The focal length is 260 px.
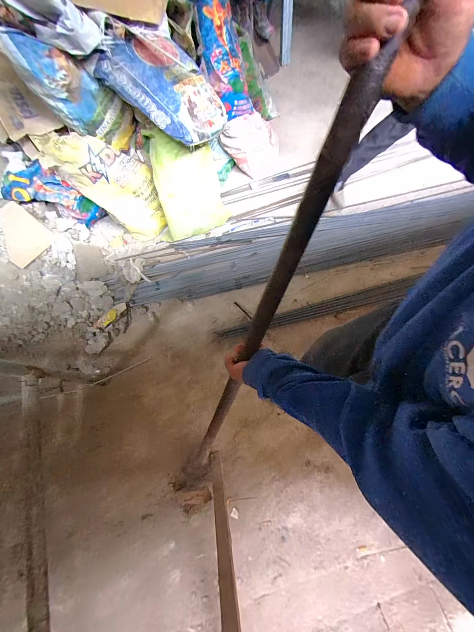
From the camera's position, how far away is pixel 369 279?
1416 mm

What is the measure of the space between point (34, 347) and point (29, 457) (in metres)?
0.487

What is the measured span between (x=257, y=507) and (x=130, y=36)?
1898 millimetres

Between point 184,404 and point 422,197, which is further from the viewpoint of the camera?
point 422,197

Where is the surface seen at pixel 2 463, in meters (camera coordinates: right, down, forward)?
(-0.986, 0.611, 1.107)

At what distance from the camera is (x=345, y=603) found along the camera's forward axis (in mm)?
1009

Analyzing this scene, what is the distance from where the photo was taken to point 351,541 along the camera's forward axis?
3.505ft

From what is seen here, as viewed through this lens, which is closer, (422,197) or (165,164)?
(165,164)

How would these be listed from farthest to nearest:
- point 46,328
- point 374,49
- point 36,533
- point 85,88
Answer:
point 46,328 > point 36,533 > point 85,88 > point 374,49

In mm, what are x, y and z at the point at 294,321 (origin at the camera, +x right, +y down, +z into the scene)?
(286, 21, 1343)

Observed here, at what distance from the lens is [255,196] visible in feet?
5.207

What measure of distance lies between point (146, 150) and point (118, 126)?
0.152 metres

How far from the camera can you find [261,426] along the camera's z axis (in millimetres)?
1200

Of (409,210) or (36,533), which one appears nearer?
(36,533)

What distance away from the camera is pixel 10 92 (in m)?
1.070

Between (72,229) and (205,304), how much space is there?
2.711ft

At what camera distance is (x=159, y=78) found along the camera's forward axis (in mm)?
958

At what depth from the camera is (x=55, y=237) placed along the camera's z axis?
1.295m

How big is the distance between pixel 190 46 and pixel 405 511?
1.747 meters

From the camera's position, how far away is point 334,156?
28.4 centimetres

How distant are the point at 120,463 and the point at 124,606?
0.440 meters

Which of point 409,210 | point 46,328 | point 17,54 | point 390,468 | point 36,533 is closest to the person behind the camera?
point 390,468

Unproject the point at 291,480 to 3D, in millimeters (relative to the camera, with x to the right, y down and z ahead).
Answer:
(219, 665, 1131)
